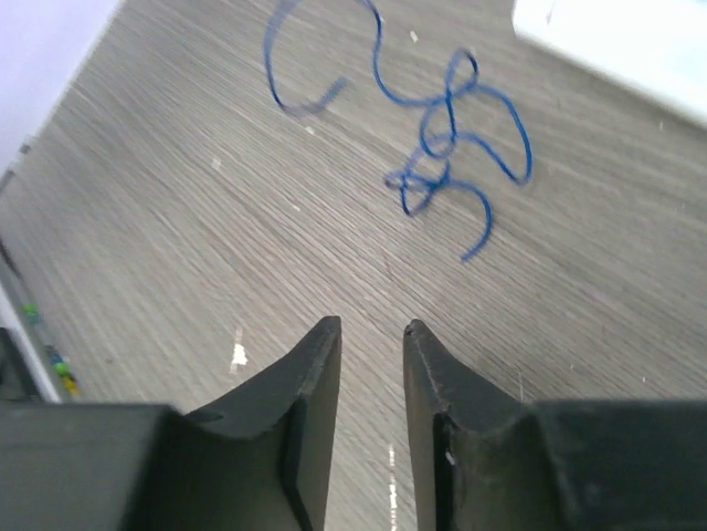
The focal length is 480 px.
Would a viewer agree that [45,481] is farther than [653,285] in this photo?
No

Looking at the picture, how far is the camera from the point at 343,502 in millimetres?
204

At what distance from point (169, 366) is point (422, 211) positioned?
0.558ft

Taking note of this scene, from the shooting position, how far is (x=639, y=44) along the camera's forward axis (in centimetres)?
15.2

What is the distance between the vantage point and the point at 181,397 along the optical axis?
0.875 feet

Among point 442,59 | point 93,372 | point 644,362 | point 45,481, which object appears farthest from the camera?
point 93,372

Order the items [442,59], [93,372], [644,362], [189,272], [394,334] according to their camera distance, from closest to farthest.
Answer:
1. [644,362]
2. [394,334]
3. [442,59]
4. [189,272]
5. [93,372]

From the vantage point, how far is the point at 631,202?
176mm

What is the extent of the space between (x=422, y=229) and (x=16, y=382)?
300mm

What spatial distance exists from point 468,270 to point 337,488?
0.363 ft

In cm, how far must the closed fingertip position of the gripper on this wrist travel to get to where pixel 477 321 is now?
6.5

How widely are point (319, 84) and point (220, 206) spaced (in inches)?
3.61

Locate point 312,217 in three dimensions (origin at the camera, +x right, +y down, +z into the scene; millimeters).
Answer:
(-21, -25, 252)

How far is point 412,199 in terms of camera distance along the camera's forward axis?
0.736ft

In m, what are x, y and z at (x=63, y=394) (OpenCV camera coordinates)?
(-0.189, 0.084, 0.320)

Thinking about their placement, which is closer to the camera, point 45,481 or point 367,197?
point 45,481

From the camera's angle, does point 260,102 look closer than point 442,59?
No

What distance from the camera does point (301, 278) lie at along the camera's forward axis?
246mm

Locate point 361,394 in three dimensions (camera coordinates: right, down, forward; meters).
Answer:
(0.004, 0.057, 0.213)

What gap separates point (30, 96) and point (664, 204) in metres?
0.565

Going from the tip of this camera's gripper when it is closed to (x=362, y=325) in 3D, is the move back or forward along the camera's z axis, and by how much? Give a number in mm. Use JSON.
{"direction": "forward", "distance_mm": 72}

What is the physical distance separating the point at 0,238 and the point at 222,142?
251 millimetres

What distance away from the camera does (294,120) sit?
0.276 meters

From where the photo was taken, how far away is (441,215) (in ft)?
0.704

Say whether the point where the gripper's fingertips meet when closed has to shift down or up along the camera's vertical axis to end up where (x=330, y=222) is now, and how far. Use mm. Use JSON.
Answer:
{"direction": "up", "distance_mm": 42}

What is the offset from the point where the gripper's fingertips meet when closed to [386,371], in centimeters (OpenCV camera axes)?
(1.0, 2.6, 6.0)

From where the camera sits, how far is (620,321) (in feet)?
0.549
